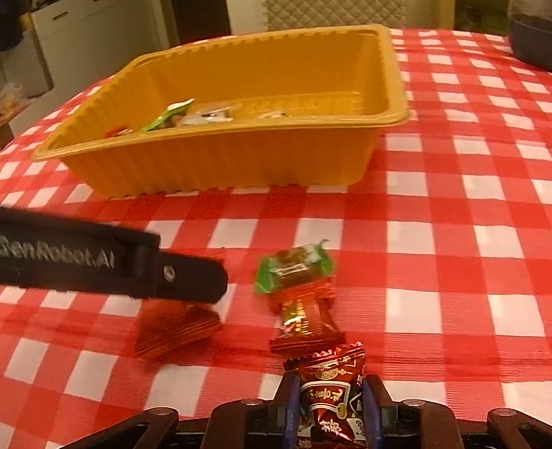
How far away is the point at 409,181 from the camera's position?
11.12 inches

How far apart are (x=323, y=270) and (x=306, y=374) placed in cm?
8.3

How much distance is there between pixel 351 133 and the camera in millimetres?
243

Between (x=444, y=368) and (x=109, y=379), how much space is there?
16.8 centimetres

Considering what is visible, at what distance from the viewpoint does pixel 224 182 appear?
11.90 inches

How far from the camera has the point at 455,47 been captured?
52.0 cm

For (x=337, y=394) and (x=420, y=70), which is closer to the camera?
(x=337, y=394)

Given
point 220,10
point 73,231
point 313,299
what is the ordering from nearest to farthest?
point 73,231 < point 313,299 < point 220,10

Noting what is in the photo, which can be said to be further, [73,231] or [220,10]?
[220,10]

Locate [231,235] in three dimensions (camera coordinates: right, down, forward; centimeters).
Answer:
(-2.8, 0.7, 26.6)

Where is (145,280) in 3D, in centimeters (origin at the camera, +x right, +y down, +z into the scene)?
(-4.1, 1.6, 12.5)

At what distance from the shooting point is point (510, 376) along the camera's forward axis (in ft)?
0.519

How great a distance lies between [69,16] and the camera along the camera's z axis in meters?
2.095

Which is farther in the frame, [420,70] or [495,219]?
[420,70]

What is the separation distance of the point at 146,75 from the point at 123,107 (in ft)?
0.199

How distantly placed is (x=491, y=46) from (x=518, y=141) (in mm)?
314

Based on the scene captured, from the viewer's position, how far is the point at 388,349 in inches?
7.20

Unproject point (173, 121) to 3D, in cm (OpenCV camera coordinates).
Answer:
(-9.5, -9.6, 36.8)

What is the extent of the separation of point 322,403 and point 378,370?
2.47 inches

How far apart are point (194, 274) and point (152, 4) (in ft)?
11.091

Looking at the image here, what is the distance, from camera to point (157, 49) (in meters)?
3.073

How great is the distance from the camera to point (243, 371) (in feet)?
0.616

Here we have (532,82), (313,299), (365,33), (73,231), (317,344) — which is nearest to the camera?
(73,231)
